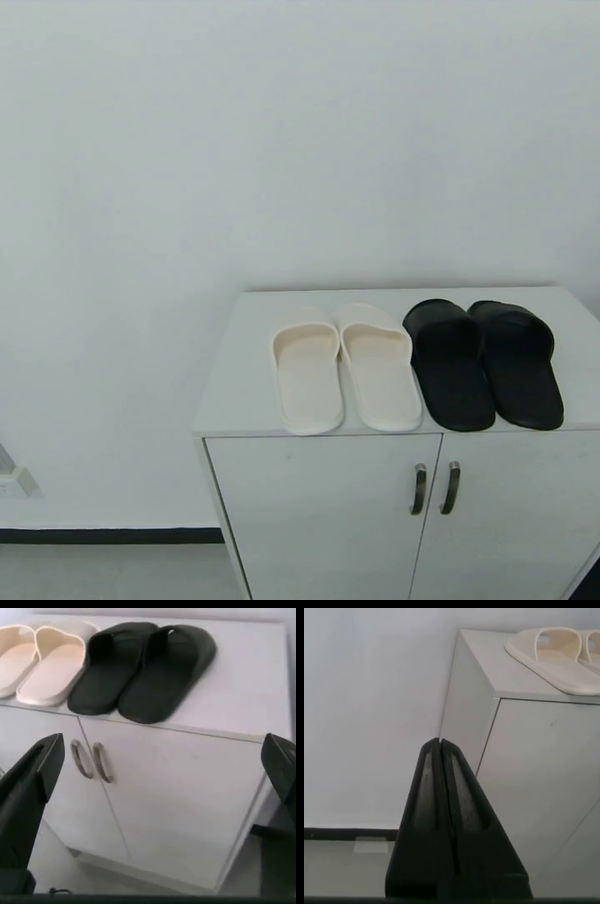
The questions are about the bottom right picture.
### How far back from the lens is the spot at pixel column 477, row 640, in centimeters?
54.8 cm.

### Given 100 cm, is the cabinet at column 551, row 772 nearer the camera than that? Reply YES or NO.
YES.

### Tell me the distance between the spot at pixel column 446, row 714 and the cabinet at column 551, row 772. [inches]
11.8 in.

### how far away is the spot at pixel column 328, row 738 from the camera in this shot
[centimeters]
72.7 cm.

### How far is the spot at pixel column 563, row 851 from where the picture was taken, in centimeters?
70.9 cm.

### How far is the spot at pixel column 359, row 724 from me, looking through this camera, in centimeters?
72.1 cm.

